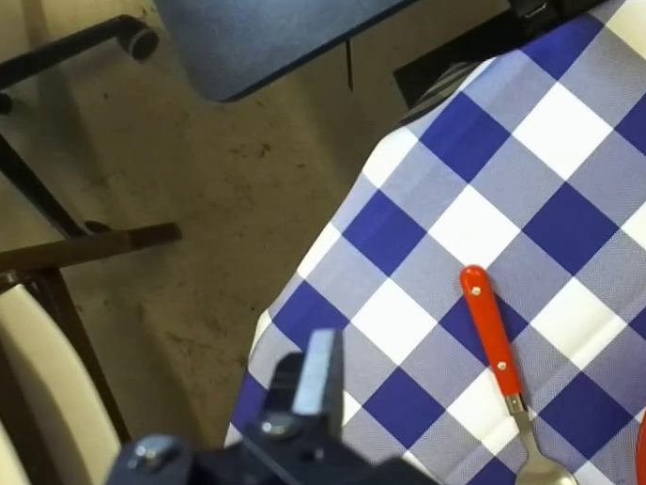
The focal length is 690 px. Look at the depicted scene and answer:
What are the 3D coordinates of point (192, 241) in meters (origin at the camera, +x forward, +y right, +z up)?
(1.355, -0.247, 0.001)

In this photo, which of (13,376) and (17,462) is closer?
(17,462)

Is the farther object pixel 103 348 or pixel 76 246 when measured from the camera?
pixel 103 348

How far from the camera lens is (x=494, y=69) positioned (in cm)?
41.6

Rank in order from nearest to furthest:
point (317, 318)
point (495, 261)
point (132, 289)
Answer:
point (495, 261), point (317, 318), point (132, 289)

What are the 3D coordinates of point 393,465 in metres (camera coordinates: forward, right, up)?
(0.095, 0.010, -0.031)

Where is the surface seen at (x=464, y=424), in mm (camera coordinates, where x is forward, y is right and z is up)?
(444, 93, -120)

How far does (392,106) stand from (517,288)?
2.622 ft

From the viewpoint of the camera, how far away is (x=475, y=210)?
16.80 inches

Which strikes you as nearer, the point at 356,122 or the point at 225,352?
the point at 356,122

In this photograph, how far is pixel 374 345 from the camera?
460 mm

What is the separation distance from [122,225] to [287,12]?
1.046 meters

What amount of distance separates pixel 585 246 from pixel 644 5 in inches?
5.58

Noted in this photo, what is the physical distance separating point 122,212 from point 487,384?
3.572ft

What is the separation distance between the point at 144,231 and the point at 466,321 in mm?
941

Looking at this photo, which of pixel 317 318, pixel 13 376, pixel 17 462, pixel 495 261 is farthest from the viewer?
pixel 13 376

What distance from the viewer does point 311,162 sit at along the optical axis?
1248mm

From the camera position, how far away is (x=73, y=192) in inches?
56.11

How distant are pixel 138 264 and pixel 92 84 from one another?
35.0 cm

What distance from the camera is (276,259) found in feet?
4.266

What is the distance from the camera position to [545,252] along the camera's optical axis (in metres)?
0.414

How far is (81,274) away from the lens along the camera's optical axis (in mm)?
1456

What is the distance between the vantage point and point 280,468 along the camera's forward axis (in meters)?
0.103
